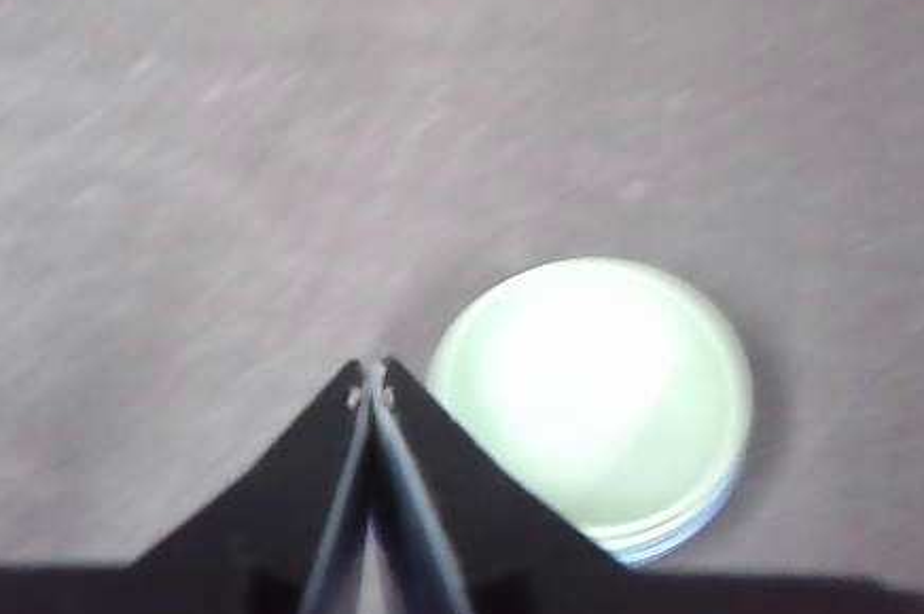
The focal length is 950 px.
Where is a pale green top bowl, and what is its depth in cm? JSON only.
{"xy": [594, 371], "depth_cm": 49.0}
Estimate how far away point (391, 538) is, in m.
0.11
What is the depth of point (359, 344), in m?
0.56
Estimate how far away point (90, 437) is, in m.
0.56
